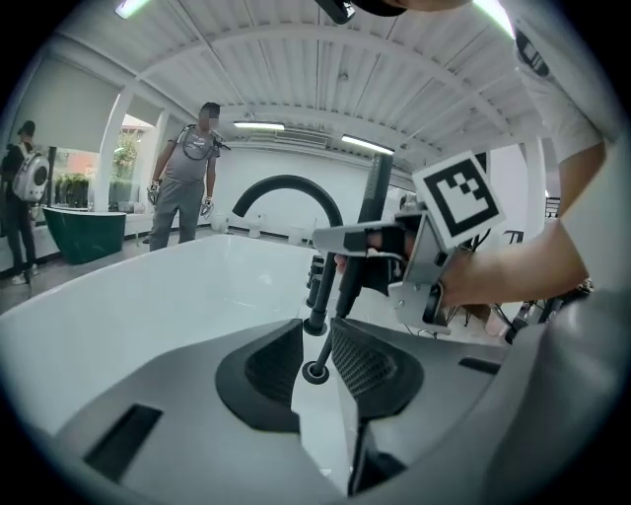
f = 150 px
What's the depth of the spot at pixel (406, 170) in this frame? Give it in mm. 3581 mm
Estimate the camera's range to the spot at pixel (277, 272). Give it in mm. 1041 mm
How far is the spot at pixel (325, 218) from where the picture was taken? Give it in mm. 4072 mm
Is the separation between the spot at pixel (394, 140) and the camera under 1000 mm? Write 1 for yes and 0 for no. 0
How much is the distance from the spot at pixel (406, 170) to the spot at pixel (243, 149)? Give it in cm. 471.6 cm
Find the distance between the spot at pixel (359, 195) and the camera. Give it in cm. 391.5 cm
